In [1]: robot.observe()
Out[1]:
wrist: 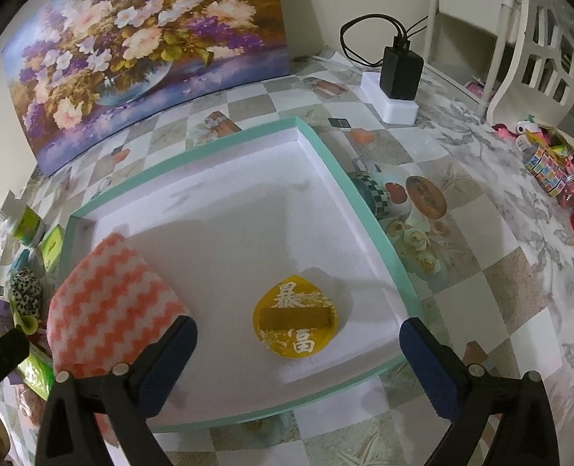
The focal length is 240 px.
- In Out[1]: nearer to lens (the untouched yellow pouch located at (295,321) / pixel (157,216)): The untouched yellow pouch located at (295,321).
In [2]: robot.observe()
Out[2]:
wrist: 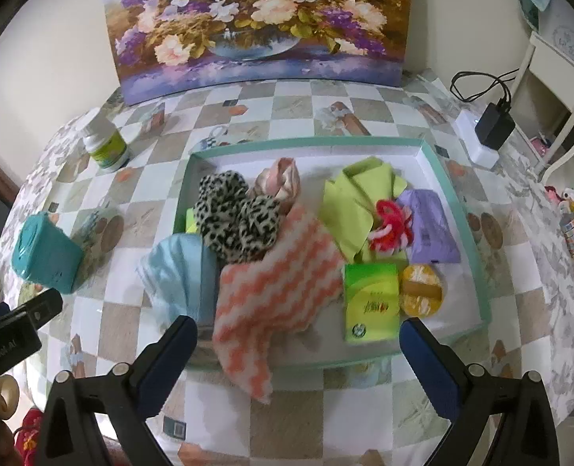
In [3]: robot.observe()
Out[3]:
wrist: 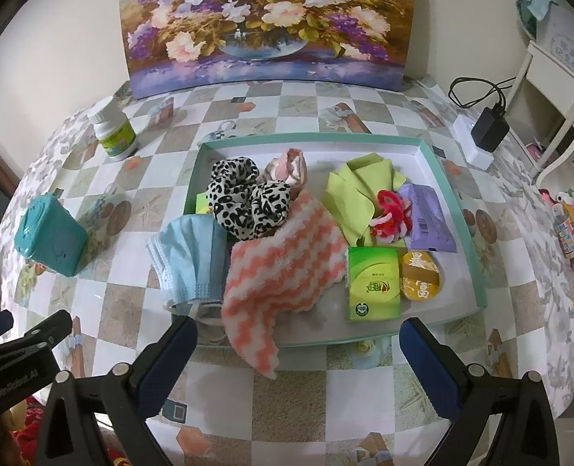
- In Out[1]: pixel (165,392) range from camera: 6.7 cm.
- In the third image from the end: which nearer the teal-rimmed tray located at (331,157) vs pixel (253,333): Pixel (253,333).
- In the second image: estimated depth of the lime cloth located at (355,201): 22.0 cm.
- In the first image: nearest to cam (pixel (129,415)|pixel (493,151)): Pixel (129,415).
